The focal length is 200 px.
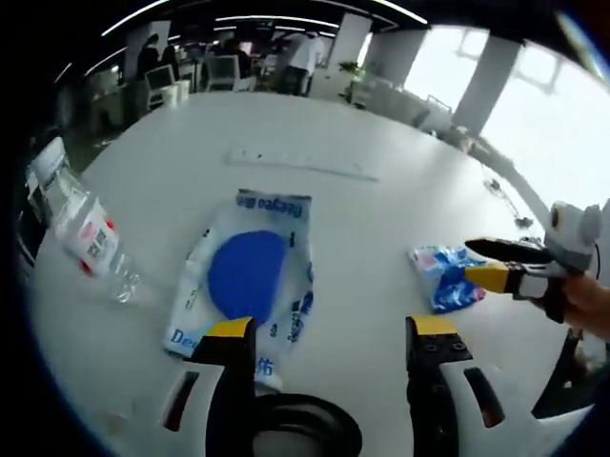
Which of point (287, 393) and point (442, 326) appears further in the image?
point (287, 393)

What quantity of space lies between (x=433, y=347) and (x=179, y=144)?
503 millimetres

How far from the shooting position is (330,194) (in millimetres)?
314

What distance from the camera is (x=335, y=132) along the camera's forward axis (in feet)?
1.64

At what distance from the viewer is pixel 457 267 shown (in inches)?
8.96

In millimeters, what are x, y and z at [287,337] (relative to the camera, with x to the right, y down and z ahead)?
(-33, 90, 159)

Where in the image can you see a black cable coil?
[305,428]

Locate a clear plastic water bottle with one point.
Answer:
(91, 238)

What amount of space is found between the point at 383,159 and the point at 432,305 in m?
0.37

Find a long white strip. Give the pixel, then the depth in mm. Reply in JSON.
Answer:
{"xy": [303, 164], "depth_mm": 354}

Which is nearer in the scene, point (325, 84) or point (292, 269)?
point (292, 269)

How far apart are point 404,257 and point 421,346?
0.21m

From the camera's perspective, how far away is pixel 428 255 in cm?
26.3

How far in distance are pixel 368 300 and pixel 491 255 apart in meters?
0.18

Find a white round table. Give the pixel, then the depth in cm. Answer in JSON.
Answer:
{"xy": [381, 238], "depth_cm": 28.1}

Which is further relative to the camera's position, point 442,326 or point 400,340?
point 400,340

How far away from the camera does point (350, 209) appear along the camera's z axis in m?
0.30

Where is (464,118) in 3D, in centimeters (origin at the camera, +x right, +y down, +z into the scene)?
(189.6, -157.6, 191.5)

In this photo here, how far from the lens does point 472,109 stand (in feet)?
5.75

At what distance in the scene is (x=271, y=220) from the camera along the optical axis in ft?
0.78

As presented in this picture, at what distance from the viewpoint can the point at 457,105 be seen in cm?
196.0

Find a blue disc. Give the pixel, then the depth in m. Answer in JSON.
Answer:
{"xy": [250, 276], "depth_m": 0.183}
